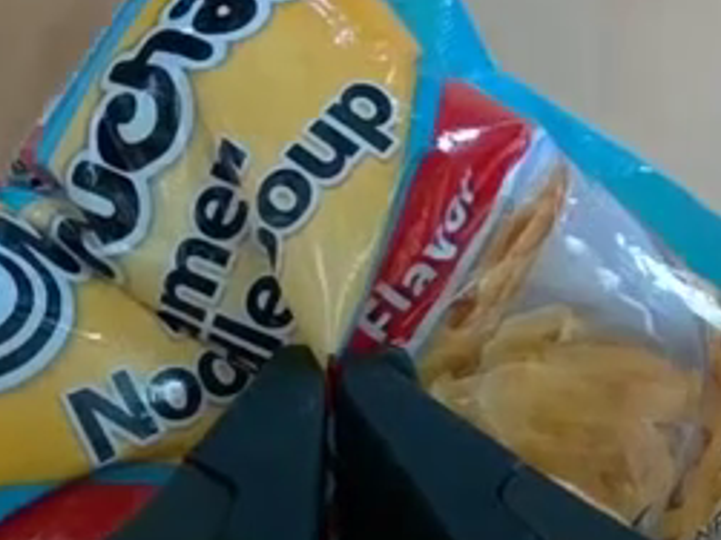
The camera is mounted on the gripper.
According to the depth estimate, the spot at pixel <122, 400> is 10.6 cm from the camera.
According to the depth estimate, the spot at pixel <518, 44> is 16.7 cm from the camera.
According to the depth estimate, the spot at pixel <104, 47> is 12.4 cm from the camera.
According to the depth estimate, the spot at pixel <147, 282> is 11.2 cm from the camera.
